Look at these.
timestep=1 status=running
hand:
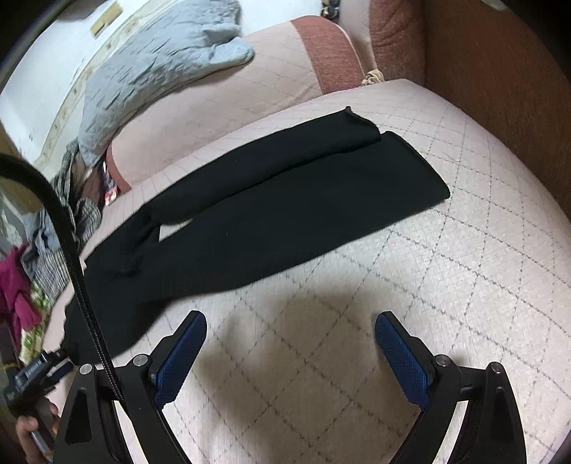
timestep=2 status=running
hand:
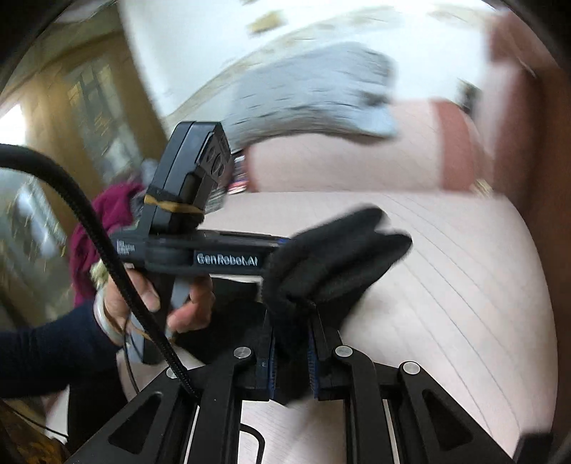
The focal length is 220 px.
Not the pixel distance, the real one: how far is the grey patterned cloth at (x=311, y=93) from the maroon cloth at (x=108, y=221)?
81.4 cm.
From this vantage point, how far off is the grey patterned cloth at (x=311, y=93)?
49.6 cm.
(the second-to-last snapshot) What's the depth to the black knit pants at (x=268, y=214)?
17.9 cm.
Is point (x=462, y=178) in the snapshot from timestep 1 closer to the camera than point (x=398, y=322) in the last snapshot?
Yes.
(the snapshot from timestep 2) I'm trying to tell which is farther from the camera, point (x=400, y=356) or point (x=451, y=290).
Point (x=451, y=290).
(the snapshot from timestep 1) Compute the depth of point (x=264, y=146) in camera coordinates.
23.7 cm.
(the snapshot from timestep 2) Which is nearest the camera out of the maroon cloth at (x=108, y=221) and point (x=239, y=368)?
Point (x=239, y=368).
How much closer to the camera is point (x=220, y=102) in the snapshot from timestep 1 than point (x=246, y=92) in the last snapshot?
31.1 cm.
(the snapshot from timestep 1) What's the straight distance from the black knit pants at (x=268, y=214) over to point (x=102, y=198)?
75.2 cm.
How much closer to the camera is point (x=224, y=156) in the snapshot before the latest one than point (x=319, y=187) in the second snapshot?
40.0 cm.
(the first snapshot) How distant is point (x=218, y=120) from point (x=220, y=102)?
4.4 cm.
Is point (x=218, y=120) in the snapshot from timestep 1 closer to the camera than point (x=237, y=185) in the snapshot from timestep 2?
Yes.
